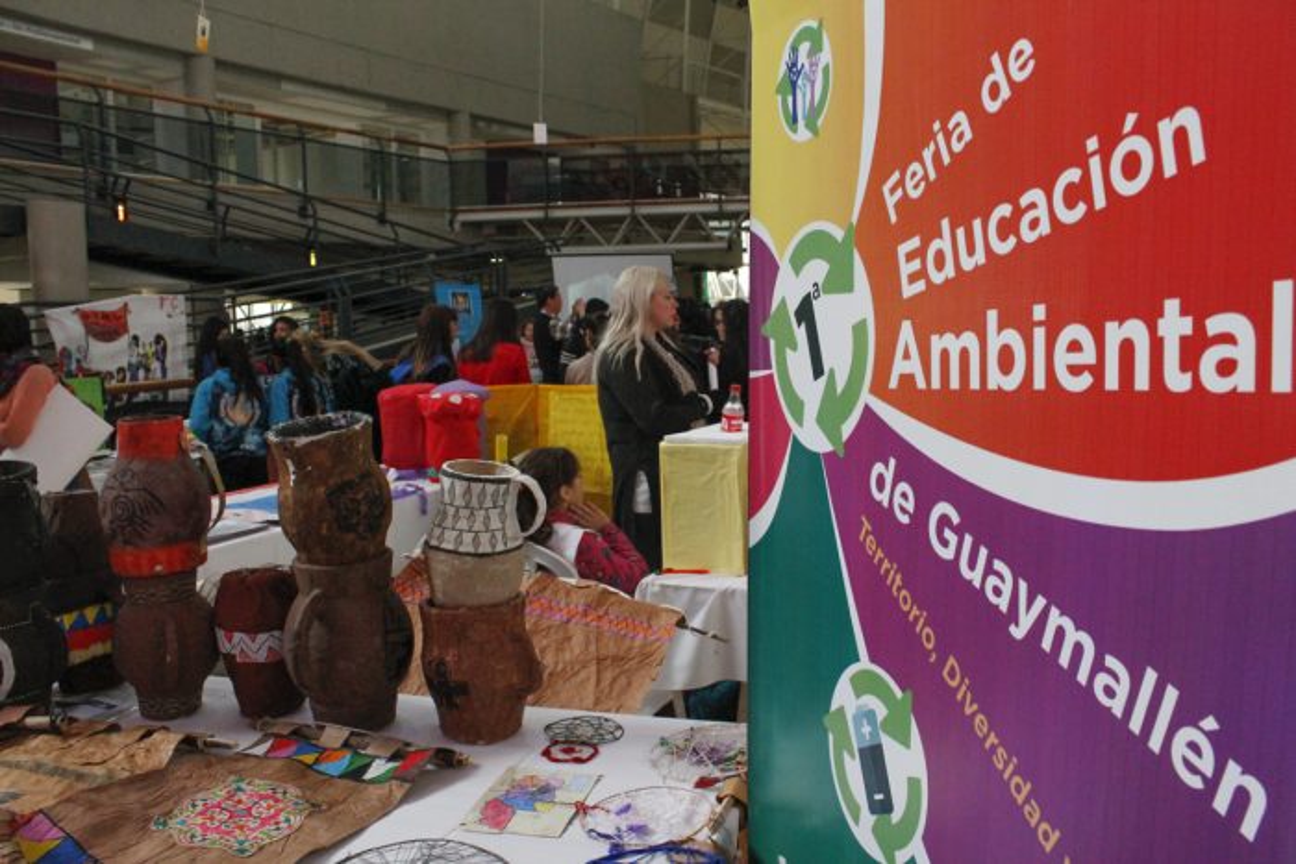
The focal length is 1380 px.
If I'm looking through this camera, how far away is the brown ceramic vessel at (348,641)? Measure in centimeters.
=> around 131.1 cm
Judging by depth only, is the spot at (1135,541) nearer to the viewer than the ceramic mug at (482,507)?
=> yes
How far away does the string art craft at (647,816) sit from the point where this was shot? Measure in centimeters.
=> around 118.4 cm
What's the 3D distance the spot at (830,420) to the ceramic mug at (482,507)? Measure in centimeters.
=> around 45.0 cm
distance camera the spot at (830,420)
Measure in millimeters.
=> around 970 mm
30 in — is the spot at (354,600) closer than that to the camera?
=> no
